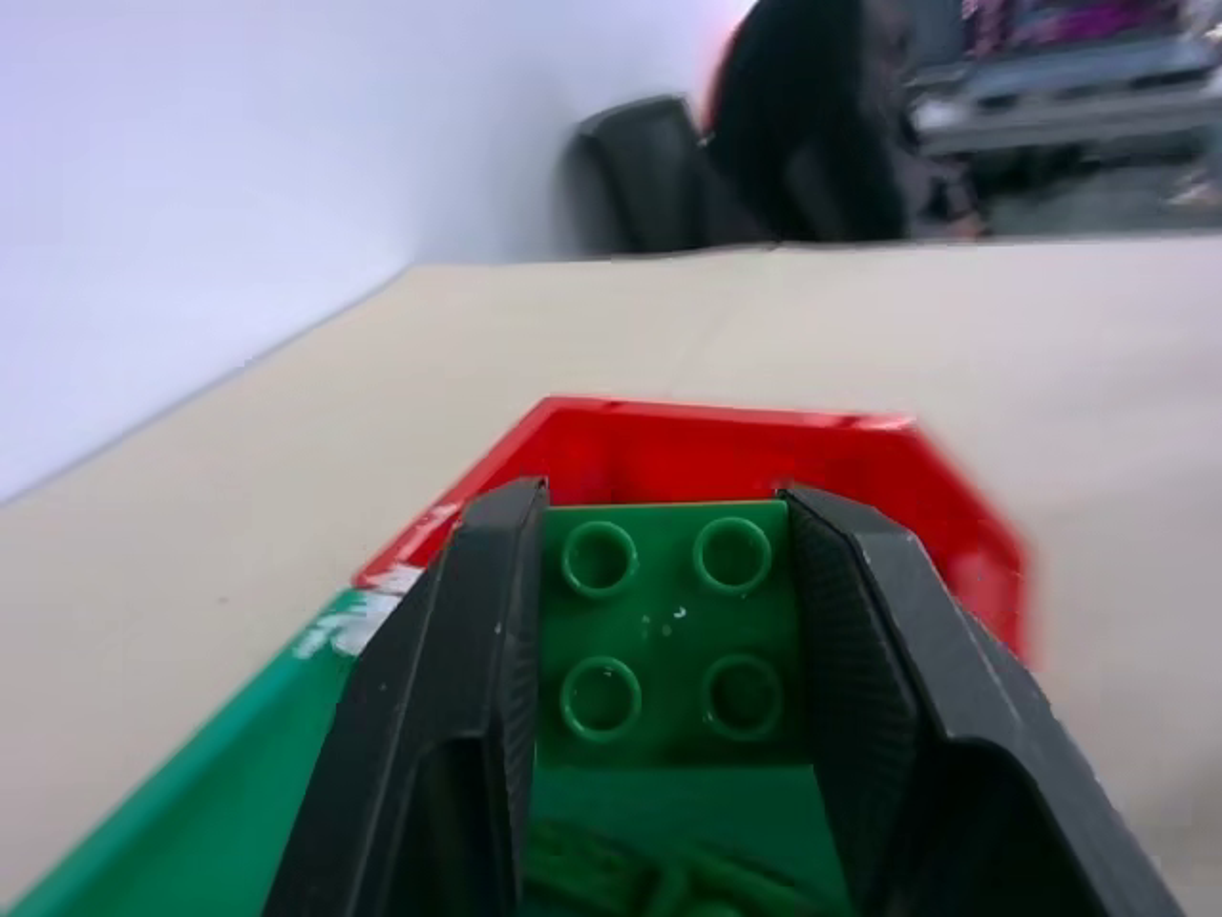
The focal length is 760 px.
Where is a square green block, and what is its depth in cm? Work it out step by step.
Position in the image: (669, 616)
Edge pixels: (664, 506), (673, 764)
Span in pixels = sqrt((673 - 664)^2 + (764 - 506)^2) = 258 px
Physical span ≈ 2.9 cm
Distance = focal length * physical span / span in pixels = 760 * 2.9 / 258 = 8.5 cm
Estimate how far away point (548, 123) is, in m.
0.855
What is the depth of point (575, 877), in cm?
18.3
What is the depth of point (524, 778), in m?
0.069
